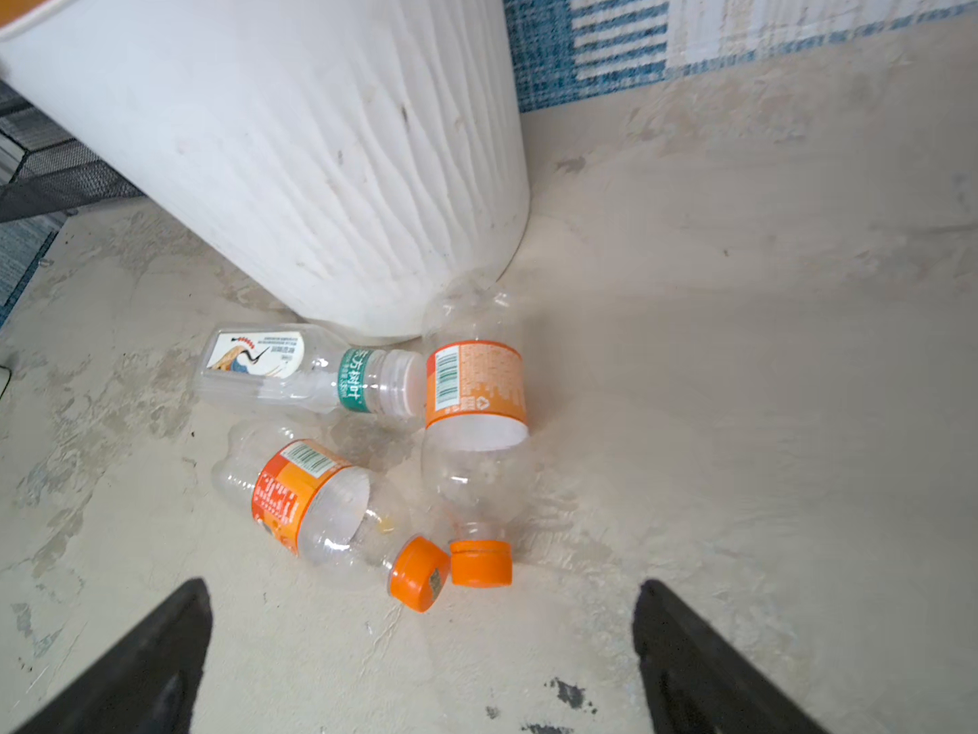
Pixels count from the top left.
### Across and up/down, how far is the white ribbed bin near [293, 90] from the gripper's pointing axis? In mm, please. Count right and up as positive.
-47, 93

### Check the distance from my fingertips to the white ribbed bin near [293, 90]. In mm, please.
172

